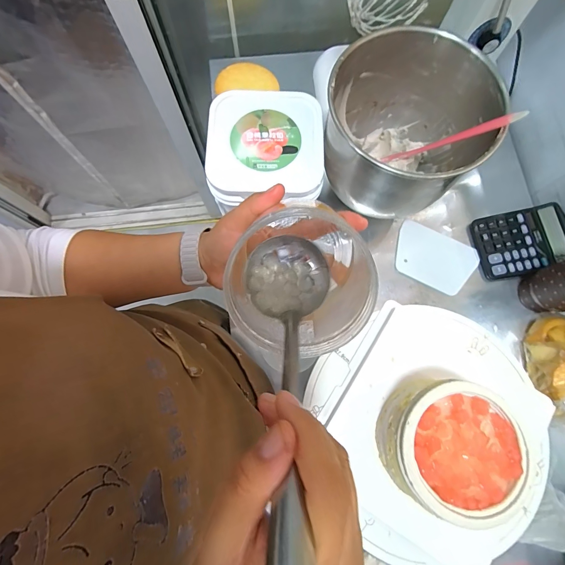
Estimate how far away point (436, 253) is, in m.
0.574
